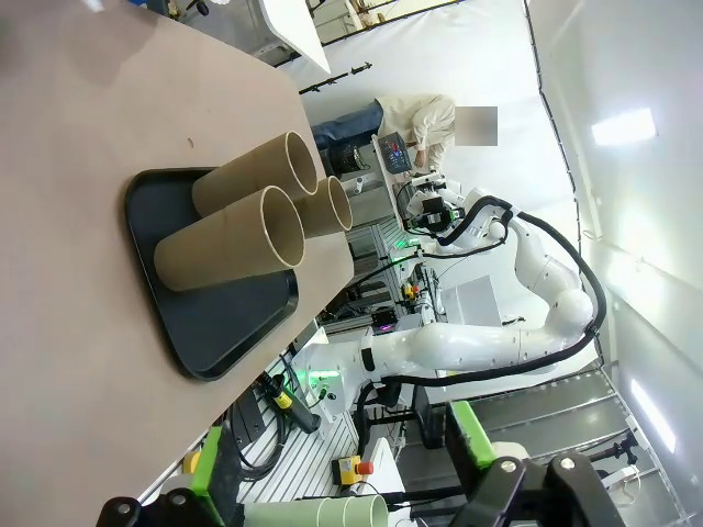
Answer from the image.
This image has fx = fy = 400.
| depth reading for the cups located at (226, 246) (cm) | 37.0 |
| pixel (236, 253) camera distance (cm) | 37.0 |
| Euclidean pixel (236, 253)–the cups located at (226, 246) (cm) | 1.2 |
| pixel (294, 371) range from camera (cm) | 92.9 |
